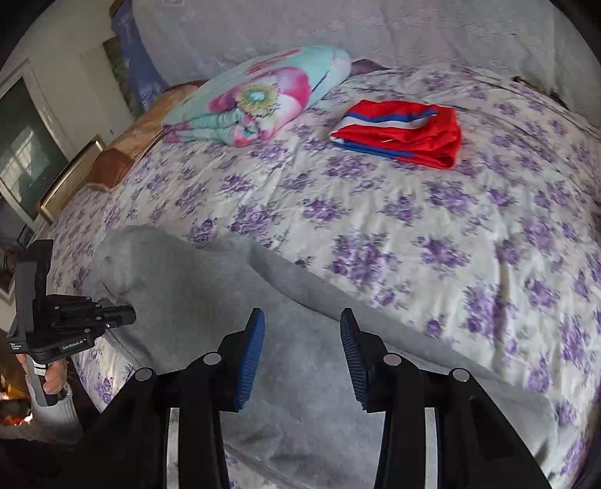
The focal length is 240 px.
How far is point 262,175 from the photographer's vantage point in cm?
38.4

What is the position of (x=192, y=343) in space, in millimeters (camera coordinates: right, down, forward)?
(-105, 95, 199)

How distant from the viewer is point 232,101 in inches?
15.45

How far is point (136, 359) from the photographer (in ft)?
0.694

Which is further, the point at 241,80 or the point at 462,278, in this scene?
the point at 241,80

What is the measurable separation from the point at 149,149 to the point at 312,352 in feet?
2.474

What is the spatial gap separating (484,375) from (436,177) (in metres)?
0.276

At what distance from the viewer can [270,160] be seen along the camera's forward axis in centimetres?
40.2

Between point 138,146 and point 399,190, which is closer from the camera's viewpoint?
point 399,190

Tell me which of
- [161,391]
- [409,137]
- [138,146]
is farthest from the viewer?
[138,146]

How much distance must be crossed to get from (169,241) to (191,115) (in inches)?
16.30

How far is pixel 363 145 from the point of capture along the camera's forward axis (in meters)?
0.365

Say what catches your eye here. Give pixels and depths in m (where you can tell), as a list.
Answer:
- framed window [21, 147]
- pants [209, 301]: 0.210 m

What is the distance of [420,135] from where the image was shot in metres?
0.324

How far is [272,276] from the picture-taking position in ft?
0.780

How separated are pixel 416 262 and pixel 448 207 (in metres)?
0.102

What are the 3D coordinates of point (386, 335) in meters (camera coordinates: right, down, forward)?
(0.077, 0.080, 0.191)

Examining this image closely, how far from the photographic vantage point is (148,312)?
22.5 centimetres
